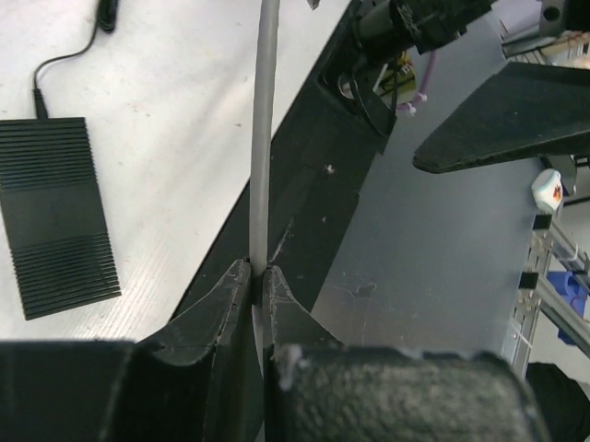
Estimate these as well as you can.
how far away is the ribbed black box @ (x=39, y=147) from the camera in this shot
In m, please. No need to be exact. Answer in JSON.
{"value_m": 0.28}

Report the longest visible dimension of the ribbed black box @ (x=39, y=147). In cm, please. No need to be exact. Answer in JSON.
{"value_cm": 14}

